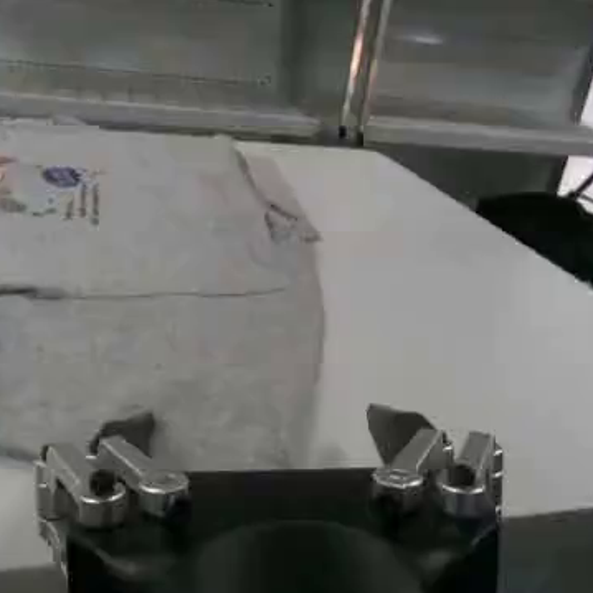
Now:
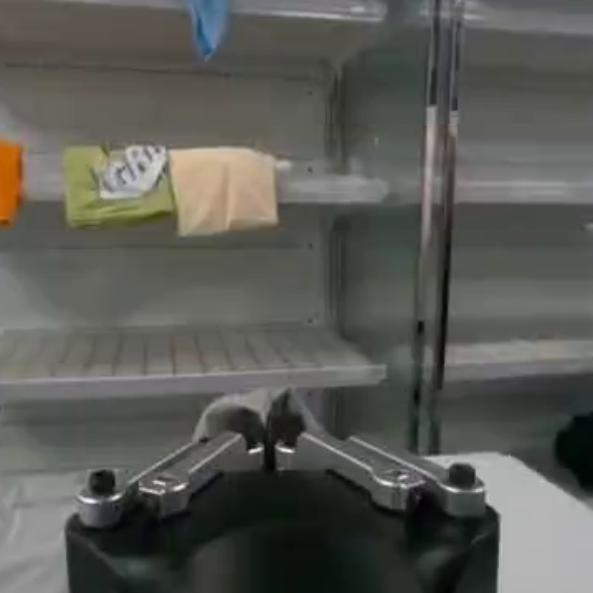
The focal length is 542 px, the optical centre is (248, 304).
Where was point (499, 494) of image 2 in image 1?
[360, 160]
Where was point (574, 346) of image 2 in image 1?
[490, 128]
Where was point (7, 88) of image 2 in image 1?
out of view
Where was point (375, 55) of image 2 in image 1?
out of view
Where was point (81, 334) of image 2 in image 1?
[43, 68]
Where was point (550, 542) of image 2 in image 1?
[380, 179]
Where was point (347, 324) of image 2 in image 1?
[296, 88]
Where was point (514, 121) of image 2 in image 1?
out of view
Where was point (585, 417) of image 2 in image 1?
[490, 200]
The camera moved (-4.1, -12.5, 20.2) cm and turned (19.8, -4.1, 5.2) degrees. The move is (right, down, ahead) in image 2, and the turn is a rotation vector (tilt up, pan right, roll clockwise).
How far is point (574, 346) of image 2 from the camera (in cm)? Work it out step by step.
Same point in image 1: (490, 128)
Lens distortion: small
With the camera's turn undone = (490, 128) rotated by (-19.8, 4.1, -5.2) degrees = (515, 296)
Shift in x = 515 - 574 = -59 px
Pixels from centre = 515 - 248 = 267 px
Depth = (focal length * move right - pixels from centre * move ahead) / shift = (542 * (-4.1) - 267 * 20.2) / (-59) = (-2222.2 - 5393.4) / (-59) = -7615.6 / (-59) = 129.1 cm
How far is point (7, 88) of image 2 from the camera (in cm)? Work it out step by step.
Same point in image 1: out of view, so can't triangulate
Depth by eye ≈ 126.7 cm
